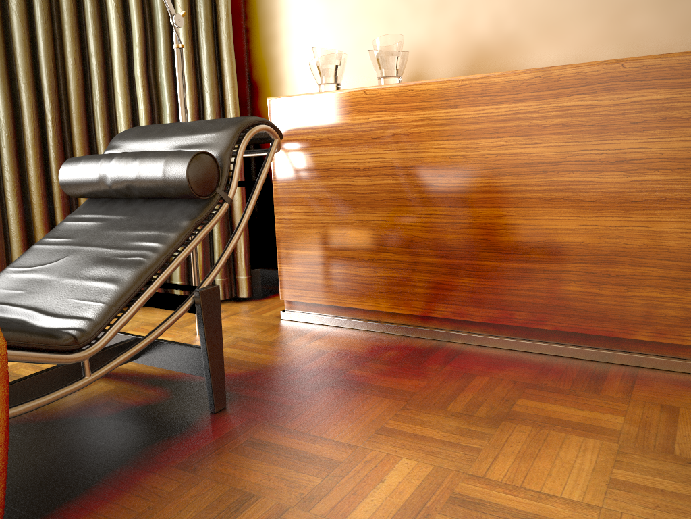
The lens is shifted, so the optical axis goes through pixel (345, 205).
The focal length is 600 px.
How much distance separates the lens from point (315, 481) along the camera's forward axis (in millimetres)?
1245

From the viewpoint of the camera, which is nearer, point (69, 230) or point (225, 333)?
point (69, 230)

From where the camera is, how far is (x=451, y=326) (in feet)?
6.81

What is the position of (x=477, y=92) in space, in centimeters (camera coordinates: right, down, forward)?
(42, -36, 191)

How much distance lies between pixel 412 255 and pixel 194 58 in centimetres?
138

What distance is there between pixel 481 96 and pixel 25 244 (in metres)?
1.98

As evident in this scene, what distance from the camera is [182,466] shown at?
1.33 m

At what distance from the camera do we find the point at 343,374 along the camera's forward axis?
182cm

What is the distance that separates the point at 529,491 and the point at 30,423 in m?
1.28

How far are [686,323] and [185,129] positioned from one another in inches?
61.4

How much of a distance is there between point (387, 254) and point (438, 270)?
0.67 ft

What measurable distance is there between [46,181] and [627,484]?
2447mm

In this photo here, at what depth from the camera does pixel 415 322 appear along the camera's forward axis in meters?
2.15

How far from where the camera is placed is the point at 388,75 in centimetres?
219

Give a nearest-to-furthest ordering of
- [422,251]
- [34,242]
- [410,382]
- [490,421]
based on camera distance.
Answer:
1. [490,421]
2. [410,382]
3. [422,251]
4. [34,242]

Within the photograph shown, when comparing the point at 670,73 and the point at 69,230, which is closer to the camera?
the point at 670,73

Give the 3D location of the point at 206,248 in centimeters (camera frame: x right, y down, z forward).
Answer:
(-63, 19, 272)

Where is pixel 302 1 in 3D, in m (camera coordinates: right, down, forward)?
(-0.20, -0.94, 2.73)

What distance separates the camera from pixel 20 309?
1465 millimetres

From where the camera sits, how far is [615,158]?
1.72 m

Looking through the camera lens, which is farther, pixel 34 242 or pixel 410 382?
pixel 34 242

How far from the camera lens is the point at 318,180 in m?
2.26

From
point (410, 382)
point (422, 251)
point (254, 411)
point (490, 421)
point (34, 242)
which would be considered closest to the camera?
point (490, 421)
